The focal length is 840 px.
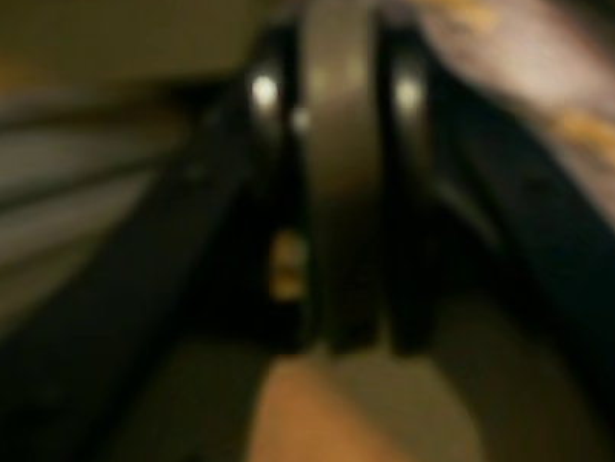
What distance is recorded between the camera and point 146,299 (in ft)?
0.235

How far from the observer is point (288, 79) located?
0.097 metres

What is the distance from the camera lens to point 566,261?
7.2 cm

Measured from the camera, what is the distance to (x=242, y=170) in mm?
87

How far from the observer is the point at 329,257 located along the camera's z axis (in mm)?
97

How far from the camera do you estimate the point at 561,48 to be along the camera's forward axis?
142 millimetres

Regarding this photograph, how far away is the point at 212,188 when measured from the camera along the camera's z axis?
0.085m

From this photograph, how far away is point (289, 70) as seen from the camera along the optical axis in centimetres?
9.7

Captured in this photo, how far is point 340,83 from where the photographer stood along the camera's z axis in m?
0.092
